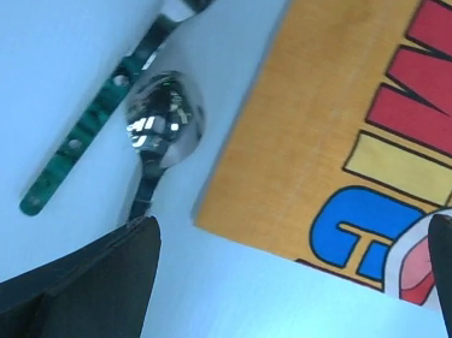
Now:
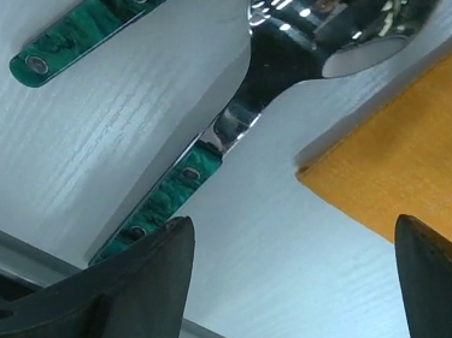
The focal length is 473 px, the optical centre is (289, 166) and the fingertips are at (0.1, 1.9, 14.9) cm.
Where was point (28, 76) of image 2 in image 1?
[31, 209]
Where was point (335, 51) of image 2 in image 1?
[170, 142]
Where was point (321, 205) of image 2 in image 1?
[217, 240]
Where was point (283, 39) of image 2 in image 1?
[149, 147]
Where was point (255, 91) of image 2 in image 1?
[148, 180]
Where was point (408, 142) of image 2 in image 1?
[243, 181]
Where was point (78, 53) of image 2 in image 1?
[54, 186]
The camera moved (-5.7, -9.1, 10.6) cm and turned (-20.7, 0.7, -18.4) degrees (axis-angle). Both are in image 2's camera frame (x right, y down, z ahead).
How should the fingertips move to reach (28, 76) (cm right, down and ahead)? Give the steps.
Same point in image 1: (31, 209)
Lens distortion: small
Without the rotation = (31, 209) rotated by (20.7, -0.7, 18.4) degrees = (34, -56)
Disparity in y = -56 - 76 = -132 px
Pixels from centre = -56 - 166 = -222 px
Depth = (focal length · move down - pixels from centre · move ahead) / disparity = (473 · (-9.1) - (-222) · 10.6) / (-132) = (-4304.3 - (-2353.2)) / (-132) = -1951.1 / (-132) = 14.8 cm
Right of the camera ≈ -8.3 cm
Down from the camera ≈ -2.9 cm
From the fingertips = (right, down, depth) - fingertips = (-8.3, -2.9, 14.8) - (0.1, 1.9, 14.9) = (-8.4, -4.8, -0.1) cm
If I closed now, would that point be between the fingertips? no
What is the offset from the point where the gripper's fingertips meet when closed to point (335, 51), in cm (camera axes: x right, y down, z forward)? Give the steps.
Same point in image 1: (170, 142)
Lens distortion: small
Without the rotation = (170, 142) rotated by (20.7, -0.7, 18.4) degrees = (196, -81)
Disparity in x = 196 - 335 = -139 px
Pixels from centre = 196 - 289 = -93 px
Depth = (focal length · move right - pixels from centre · move ahead) / disparity = (473 · (-5.7) - (-93) · 10.6) / (-139) = (-2696.1 - (-985.8)) / (-139) = -1710.3 / (-139) = 12.3 cm
Right of the camera = (x - centre x) · depth / focal length = (335 - 289) · 12.3 / 473 = 1.2 cm
Down from the camera = (y - centre y) · depth / focal length = (51 - 166) · 12.3 / 473 = -3.0 cm
From the fingertips = (right, down, depth) - fingertips = (1.2, -3.0, 12.3) - (0.1, 1.9, 14.9) = (1.1, -4.9, -2.6) cm
If I closed now, would that point be between the fingertips? no
